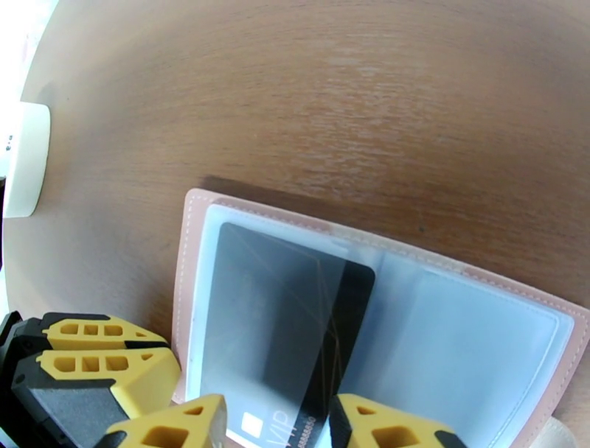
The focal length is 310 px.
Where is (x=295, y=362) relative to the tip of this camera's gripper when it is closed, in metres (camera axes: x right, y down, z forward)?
(0.000, -0.008, 0.013)

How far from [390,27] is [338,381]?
4.94 inches

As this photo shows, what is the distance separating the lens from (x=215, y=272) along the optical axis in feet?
0.38

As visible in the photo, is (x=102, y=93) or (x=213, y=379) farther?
(x=102, y=93)

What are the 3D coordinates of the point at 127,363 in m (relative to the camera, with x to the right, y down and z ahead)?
(-0.063, 0.047, 0.102)

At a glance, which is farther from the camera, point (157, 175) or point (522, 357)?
point (157, 175)

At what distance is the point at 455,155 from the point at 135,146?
14.3 cm

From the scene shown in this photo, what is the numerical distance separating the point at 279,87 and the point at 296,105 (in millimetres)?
11

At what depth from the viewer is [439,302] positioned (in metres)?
0.09

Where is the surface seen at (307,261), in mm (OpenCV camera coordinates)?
(6, 6, 99)

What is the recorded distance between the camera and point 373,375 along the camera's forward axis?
0.09 meters

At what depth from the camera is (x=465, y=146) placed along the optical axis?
8.0 cm

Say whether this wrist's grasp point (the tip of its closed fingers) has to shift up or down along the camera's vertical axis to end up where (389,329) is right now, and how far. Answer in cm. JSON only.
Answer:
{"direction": "up", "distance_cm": 2.2}

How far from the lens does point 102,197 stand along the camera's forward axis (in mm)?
153

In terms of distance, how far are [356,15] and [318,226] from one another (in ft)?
0.27

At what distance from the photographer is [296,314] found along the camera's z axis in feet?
0.33

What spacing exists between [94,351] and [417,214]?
127 mm

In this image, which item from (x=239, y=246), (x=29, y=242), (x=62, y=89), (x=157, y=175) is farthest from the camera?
(x=29, y=242)

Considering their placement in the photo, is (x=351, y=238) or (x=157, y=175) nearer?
(x=351, y=238)

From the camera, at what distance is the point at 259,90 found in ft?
0.35

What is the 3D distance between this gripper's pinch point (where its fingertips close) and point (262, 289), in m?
0.04

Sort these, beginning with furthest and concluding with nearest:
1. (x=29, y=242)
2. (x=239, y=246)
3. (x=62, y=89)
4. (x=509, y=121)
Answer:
(x=29, y=242)
(x=62, y=89)
(x=239, y=246)
(x=509, y=121)

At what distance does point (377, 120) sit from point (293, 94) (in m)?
0.03

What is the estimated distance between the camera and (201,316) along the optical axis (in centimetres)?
12.1

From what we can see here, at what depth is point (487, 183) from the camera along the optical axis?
7.8 centimetres

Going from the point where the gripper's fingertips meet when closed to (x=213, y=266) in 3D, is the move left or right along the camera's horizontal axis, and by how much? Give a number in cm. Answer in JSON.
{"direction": "left", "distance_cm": 3.1}

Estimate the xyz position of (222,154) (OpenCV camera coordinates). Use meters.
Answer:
(-0.026, -0.035, 0.116)
